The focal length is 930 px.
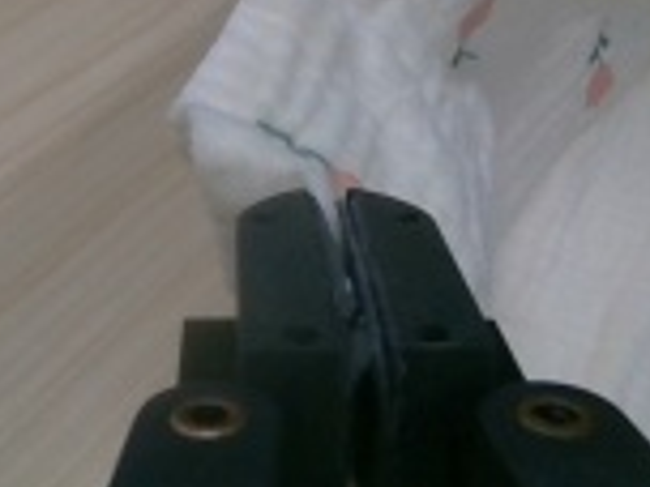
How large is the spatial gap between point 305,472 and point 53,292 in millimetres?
176

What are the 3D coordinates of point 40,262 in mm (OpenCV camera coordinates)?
(-78, 5, 247)

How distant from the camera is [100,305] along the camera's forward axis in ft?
0.790

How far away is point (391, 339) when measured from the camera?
0.082 metres

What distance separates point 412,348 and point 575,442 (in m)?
0.015

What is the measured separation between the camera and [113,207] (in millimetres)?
264

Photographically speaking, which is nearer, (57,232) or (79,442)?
(79,442)

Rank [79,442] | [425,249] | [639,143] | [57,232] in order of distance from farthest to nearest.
[639,143]
[57,232]
[79,442]
[425,249]

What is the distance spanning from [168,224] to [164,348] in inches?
1.71

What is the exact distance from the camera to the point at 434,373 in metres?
0.079

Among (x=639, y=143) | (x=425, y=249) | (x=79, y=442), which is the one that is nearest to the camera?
(x=425, y=249)

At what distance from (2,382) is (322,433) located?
0.163 m

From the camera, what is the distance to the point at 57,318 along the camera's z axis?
0.774 ft

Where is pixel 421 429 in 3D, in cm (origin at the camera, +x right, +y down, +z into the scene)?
(0.8, 1.6, 8.0)

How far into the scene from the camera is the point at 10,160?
0.888 feet

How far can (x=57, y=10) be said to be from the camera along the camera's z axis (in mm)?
322

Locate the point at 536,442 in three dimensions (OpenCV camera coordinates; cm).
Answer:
(1.5, 1.5, 7.1)

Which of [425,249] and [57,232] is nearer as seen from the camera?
[425,249]

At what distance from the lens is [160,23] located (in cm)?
32.5

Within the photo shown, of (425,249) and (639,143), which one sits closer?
(425,249)

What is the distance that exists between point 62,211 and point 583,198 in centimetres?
15.9

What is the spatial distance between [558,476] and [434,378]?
15 mm

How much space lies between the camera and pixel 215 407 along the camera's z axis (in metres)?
0.073
